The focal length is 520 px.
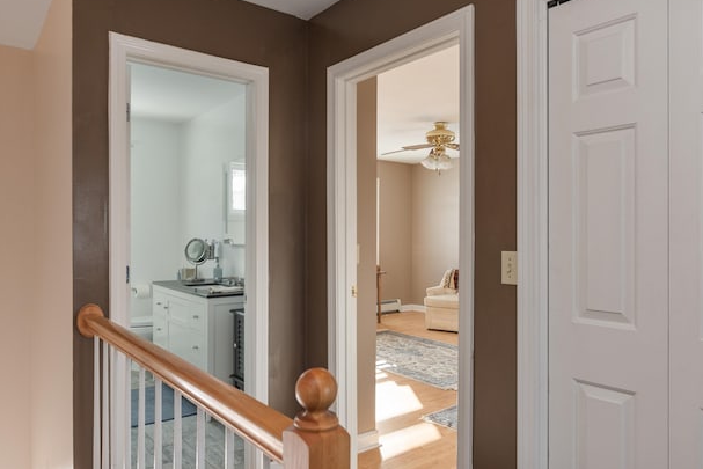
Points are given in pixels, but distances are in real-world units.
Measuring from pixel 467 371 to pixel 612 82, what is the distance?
108 cm

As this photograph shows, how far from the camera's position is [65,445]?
2242 mm

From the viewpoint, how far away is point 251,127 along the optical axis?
2.63m

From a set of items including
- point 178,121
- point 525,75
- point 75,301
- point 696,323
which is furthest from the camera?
point 178,121

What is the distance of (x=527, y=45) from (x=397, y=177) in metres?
7.04

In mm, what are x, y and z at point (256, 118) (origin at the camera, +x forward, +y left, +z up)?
(2613, 479, 584)

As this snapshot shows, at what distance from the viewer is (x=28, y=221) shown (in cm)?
308

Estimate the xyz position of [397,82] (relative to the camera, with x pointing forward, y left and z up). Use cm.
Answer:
(424, -38, 124)

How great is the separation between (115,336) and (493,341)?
4.15ft

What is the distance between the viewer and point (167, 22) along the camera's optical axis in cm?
235

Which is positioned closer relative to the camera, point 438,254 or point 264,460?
point 264,460

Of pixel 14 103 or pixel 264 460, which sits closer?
pixel 264 460

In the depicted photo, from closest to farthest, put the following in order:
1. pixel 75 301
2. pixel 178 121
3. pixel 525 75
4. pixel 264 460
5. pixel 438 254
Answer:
pixel 264 460 < pixel 525 75 < pixel 75 301 < pixel 178 121 < pixel 438 254

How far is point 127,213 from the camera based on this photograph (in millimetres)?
2213

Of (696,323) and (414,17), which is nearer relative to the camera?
(696,323)

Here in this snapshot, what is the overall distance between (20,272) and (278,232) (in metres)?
1.64

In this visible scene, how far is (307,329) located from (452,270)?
5.26m

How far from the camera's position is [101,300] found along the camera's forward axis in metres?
2.15

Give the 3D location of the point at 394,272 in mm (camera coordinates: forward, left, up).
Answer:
(8760, -721, -642)

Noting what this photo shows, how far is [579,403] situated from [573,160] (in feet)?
2.50

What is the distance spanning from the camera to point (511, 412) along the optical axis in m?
1.78

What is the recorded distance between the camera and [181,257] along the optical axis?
5.84 m

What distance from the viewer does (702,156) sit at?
1372 millimetres
